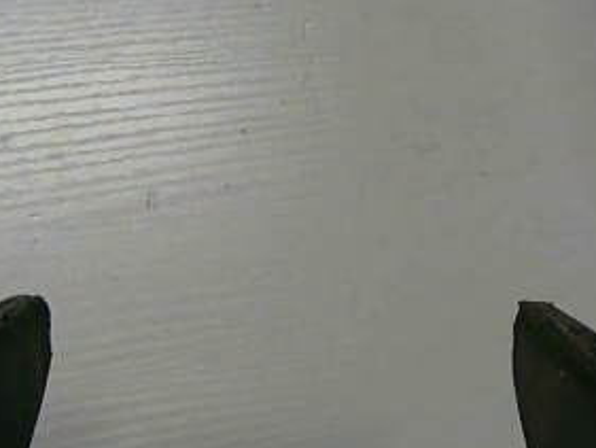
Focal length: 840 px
How far away does the spot at pixel [554, 255] sit from the point where this was shot? [centimeters]
32 centimetres
Q: distance between the spot at pixel [342, 323] and the spot at pixel [382, 147]? [centimeters]
7 centimetres
what depth is the spot at pixel [310, 440] at
[centimeters]
28 centimetres
For the log: distance between the spot at pixel [113, 64] and the spot at pixel [382, 109]? [centimeters]
10 centimetres
If I'm looking through this camera, how far away is the spot at pixel [382, 109]? [centimeters]
30 centimetres
